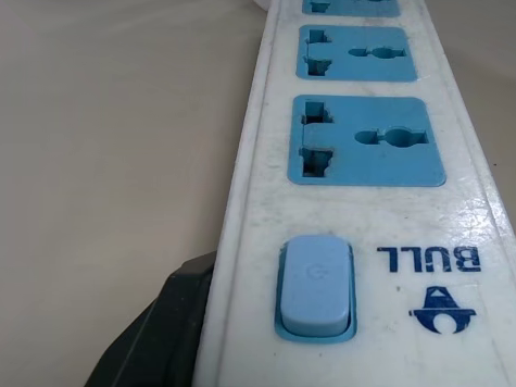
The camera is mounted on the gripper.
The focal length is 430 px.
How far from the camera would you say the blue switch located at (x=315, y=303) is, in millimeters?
66 mm.
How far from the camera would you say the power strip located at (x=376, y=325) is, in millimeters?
67 mm.
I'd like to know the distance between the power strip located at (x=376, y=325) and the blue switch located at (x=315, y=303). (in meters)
0.010 m.
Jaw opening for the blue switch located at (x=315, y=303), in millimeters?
12 mm.
